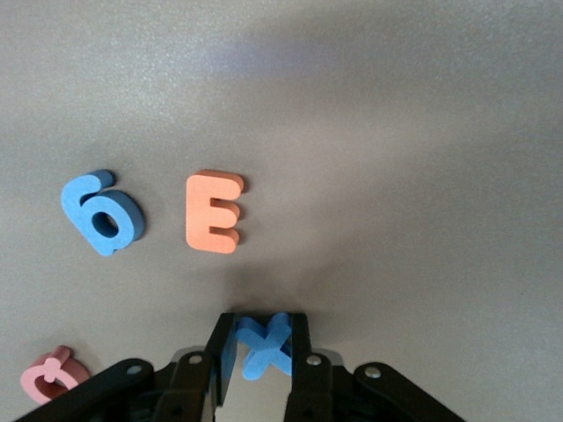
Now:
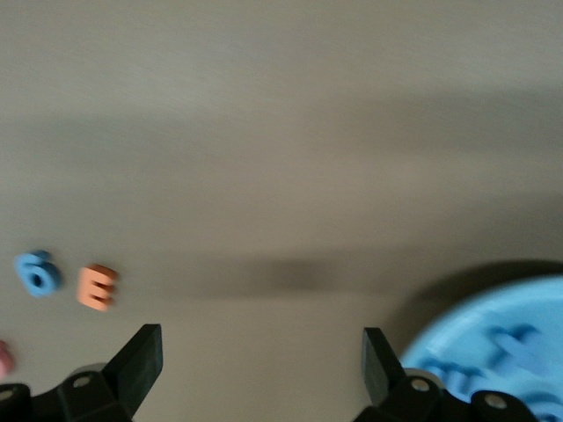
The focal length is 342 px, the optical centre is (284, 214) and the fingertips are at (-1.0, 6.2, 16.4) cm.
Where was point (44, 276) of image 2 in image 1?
[118, 214]
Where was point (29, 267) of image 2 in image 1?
[91, 202]
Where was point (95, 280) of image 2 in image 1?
[217, 195]
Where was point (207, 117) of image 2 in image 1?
out of view
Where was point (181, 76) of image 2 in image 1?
out of view
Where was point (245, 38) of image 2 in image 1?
out of view
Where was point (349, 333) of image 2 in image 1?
out of view
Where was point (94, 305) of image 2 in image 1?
[219, 245]
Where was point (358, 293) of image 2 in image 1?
out of view
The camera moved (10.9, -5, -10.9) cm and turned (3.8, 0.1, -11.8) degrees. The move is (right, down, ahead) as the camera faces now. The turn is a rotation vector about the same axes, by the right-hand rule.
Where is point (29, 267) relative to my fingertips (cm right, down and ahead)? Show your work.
In image 1: (91, 202)
Lens distortion: small
Corrected for the turn = (91, 202) rotated by (-3.8, -0.1, 11.8) degrees = (95, 185)
Parallax in y = 185 - 267 = -82 px
Pixels from centre = 185 - 214 = -29 px
Depth = (focal length * move down - pixels from centre * move ahead) / parallax = (342 * (-5) - (-29) * (-10.9)) / (-82) = (-1710 - 316.1) / (-82) = -2026.1 / (-82) = 24.7 cm
Right of the camera ≈ -18.6 cm
Down from the camera ≈ 3.9 cm
Offset = (right, down, depth) - fingertips = (-18.6, 3.9, 24.7) - (-1.0, 6.2, 16.4) = (-17.6, -2.3, 8.3) cm
Between the fingers? no
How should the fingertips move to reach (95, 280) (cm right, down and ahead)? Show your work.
In image 1: (217, 195)
Lens distortion: small
Corrected for the turn = (217, 195) rotated by (-3.8, -0.1, 11.8) degrees = (220, 204)
Parallax in x = 220 - 95 = 125 px
Pixels from centre = 220 - 284 = -64 px
Depth = (focal length * move right - pixels from centre * move ahead) / parallax = (342 * 10.9 - (-64) * (-10.9)) / 125 = (3727.8 - 697.6) / 125 = 3030.2 / 125 = 24.2 cm
Right of the camera = (x - centre x) * depth / focal length = (95 - 284) * 24.2 / 342 = -13.4 cm
Down from the camera = (y - centre y) * depth / focal length = (280 - 214) * 24.2 / 342 = 4.7 cm
Offset = (right, down, depth) - fingertips = (-13.4, 4.7, 24.2) - (-1.0, 6.2, 16.4) = (-12.4, -1.5, 7.8) cm
Between the fingers? no
